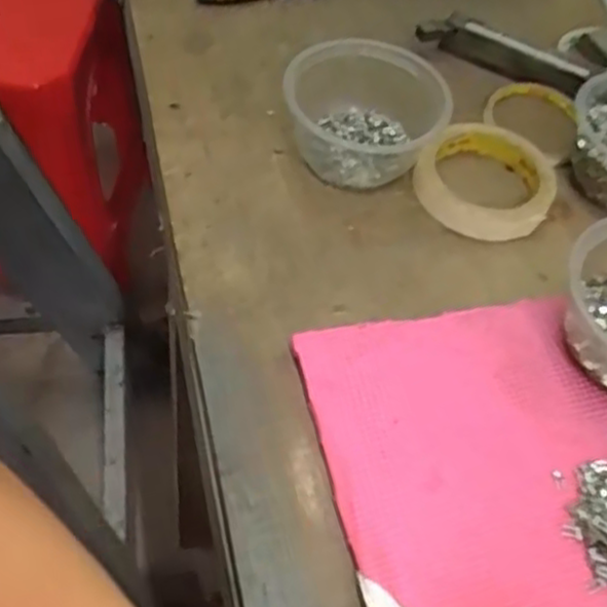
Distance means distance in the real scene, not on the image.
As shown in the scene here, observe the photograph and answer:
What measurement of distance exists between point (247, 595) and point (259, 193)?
26.5 centimetres

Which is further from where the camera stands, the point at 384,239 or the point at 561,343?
the point at 384,239

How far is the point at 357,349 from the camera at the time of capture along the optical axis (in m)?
0.469

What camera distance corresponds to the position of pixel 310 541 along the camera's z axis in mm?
412

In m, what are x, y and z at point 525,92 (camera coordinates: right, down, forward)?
(0.179, -0.170, 0.626)

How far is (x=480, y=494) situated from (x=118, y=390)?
27.06 inches

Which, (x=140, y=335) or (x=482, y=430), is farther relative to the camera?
(x=140, y=335)

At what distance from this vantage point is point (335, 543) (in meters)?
0.412

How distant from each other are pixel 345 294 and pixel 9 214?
48.1 centimetres

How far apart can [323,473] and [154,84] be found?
320 mm

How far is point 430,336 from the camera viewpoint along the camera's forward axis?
47.9 cm

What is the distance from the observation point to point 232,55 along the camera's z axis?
2.032 ft

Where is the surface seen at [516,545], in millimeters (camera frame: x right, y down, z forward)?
(108, 122, 412)

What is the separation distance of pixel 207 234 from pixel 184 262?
3.0 centimetres

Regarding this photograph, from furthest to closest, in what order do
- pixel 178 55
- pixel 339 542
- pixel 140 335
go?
pixel 140 335
pixel 178 55
pixel 339 542

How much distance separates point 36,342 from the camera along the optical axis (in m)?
1.160

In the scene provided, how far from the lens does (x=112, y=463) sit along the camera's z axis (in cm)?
97.4

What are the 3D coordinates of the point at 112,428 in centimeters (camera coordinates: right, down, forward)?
(-24.6, 16.0, 100.6)

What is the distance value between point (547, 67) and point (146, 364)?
0.829 metres

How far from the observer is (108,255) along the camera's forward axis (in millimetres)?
1325

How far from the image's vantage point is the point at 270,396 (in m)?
0.456

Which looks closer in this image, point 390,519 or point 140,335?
point 390,519

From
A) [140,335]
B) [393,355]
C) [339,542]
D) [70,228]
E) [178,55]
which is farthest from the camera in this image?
[140,335]
